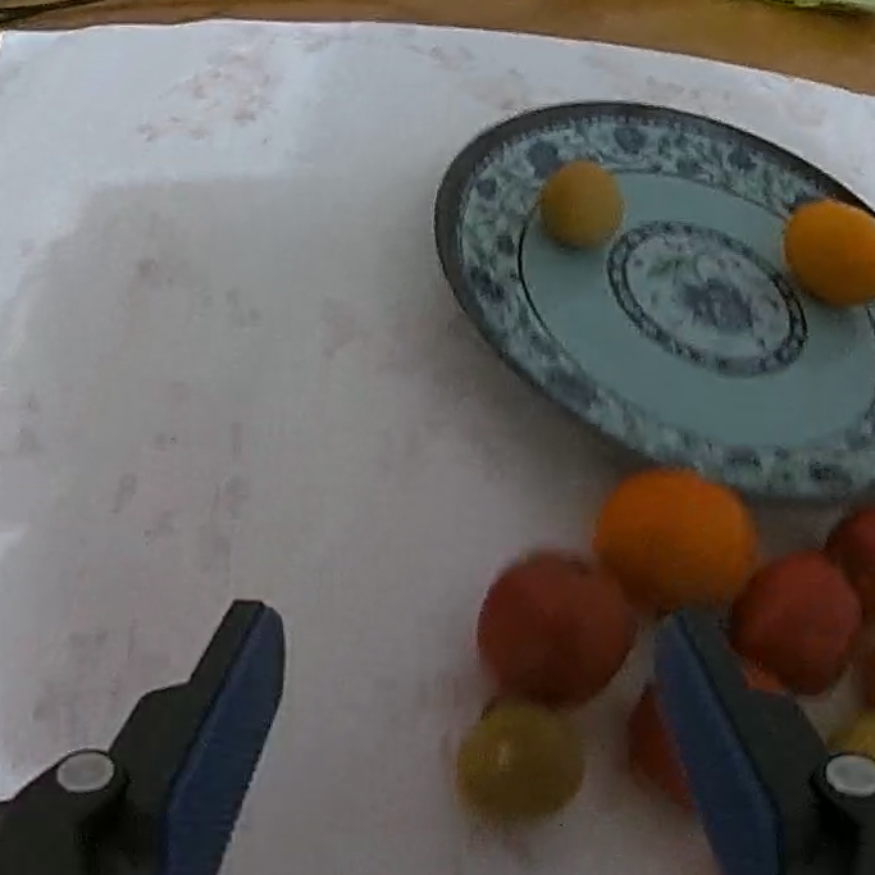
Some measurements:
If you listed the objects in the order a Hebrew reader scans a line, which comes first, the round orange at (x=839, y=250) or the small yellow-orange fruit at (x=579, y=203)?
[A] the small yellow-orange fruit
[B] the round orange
[B]

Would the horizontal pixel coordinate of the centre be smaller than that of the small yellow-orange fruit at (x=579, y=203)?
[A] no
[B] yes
[B]

